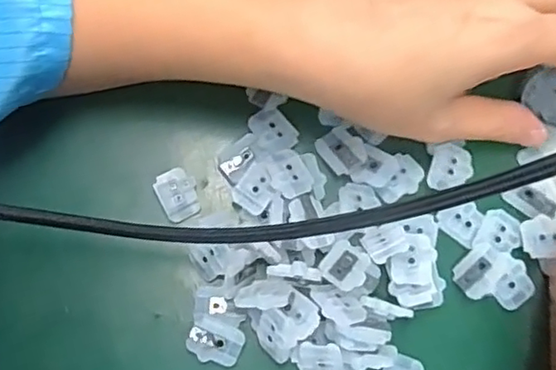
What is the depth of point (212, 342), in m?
0.238
